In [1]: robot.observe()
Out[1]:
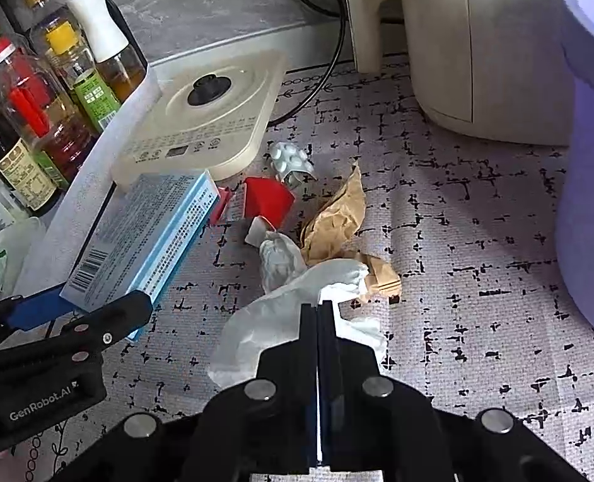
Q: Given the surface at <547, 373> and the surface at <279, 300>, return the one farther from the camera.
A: surface at <547, 373>
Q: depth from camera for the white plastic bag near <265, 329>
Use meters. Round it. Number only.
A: 0.14
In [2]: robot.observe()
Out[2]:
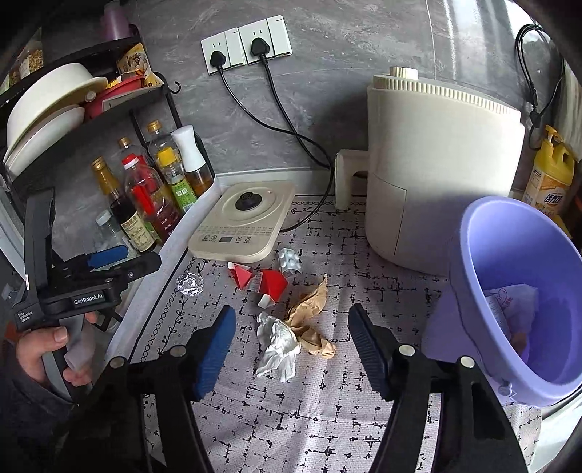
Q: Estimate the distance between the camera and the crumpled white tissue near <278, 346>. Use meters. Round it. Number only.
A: 0.24
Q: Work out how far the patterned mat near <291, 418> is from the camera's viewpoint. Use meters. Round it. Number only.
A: 0.20
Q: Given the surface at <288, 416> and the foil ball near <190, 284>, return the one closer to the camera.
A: surface at <288, 416>
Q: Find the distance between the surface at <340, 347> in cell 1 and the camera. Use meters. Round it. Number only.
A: 0.10
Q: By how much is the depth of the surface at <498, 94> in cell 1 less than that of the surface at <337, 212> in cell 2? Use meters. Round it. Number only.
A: 0.18
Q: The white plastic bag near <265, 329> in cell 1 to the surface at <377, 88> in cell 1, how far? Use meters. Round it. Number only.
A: 0.33
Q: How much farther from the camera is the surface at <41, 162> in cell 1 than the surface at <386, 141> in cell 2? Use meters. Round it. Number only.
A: 0.20
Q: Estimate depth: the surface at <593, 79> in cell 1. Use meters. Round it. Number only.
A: 0.10
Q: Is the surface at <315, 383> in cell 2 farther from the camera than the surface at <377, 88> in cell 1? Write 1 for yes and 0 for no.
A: 0
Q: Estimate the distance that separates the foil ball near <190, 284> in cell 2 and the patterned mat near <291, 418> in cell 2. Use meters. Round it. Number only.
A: 0.24
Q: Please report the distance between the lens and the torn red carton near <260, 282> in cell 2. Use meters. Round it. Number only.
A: 0.31
